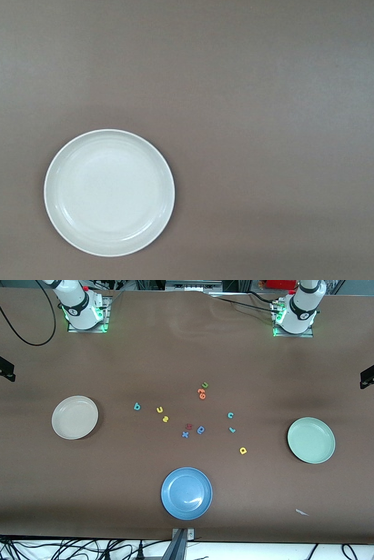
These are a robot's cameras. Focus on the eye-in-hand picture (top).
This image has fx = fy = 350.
depth from camera for the beige plate at (108, 192)
A) 554 mm
B) 898 mm

A

Hey, how wide's the beige plate at (108, 192)?
A) 334 mm
B) 199 mm

B

